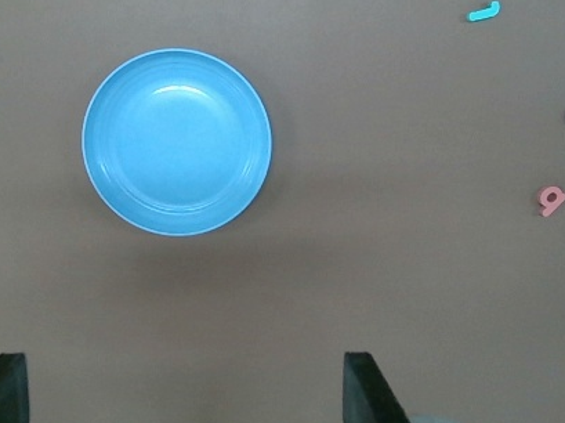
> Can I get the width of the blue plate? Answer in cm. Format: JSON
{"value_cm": 19.6}
